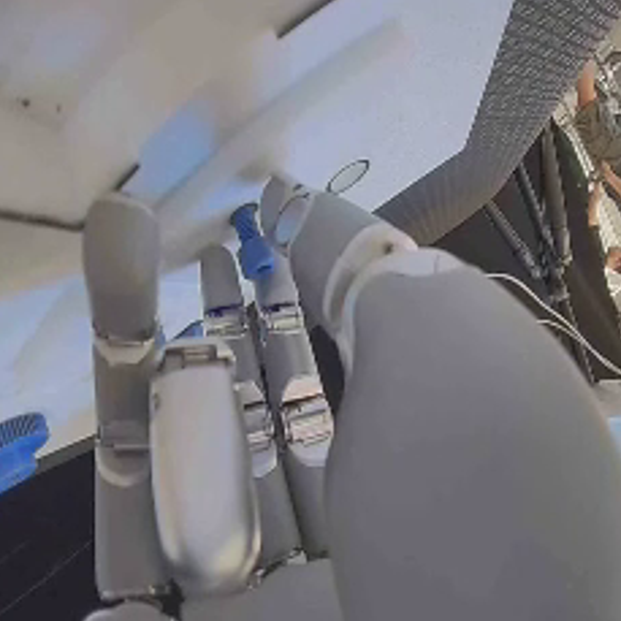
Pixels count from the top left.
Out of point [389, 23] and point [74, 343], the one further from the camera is point [74, 343].
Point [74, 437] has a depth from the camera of 292 mm.
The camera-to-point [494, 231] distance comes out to 646 mm.
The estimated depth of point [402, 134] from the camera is 164 mm.
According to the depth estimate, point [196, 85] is 58 mm from the camera.
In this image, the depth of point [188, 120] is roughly 69 mm.
